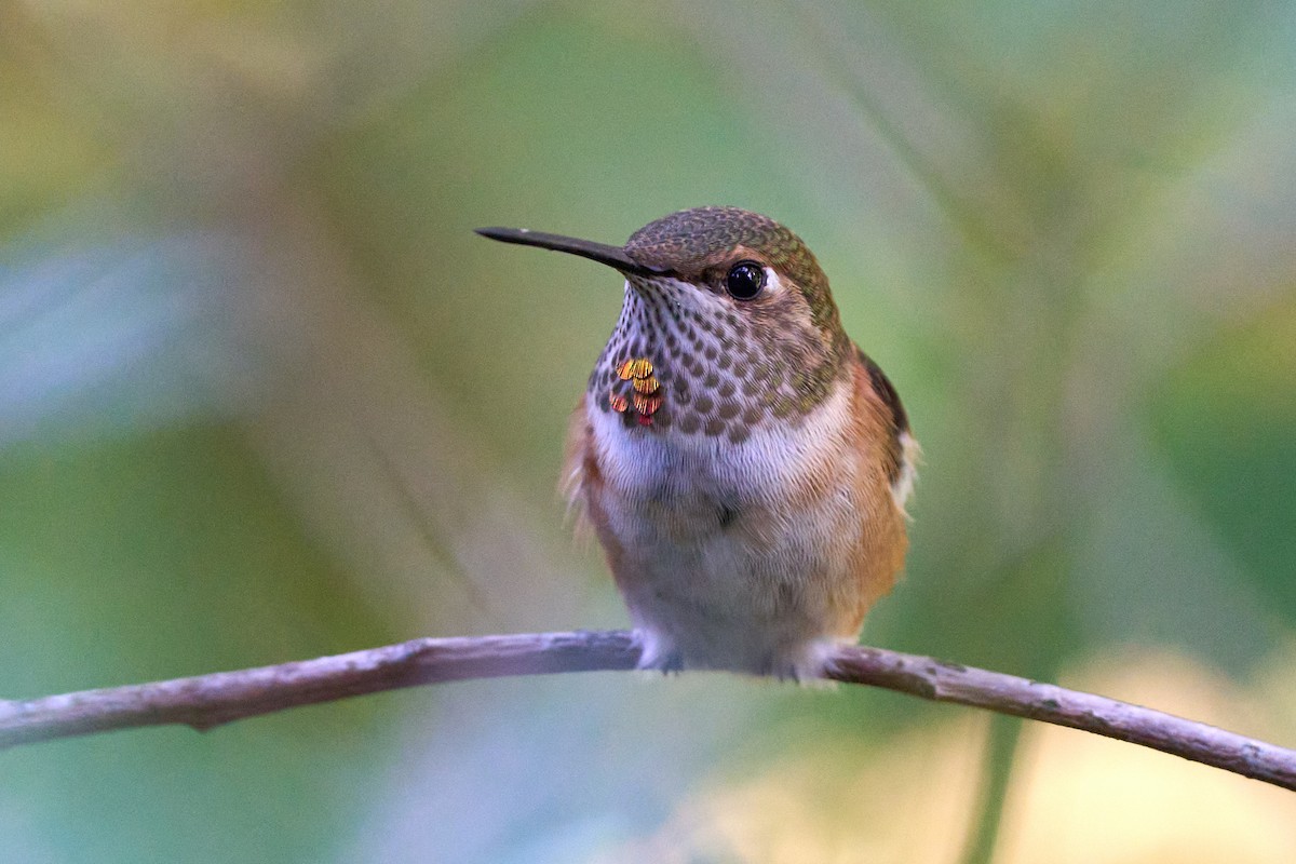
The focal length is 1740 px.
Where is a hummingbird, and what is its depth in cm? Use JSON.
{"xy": [738, 448], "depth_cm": 15.6}
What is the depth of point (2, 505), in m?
0.151
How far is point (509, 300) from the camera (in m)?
0.203
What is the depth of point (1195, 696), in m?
0.175
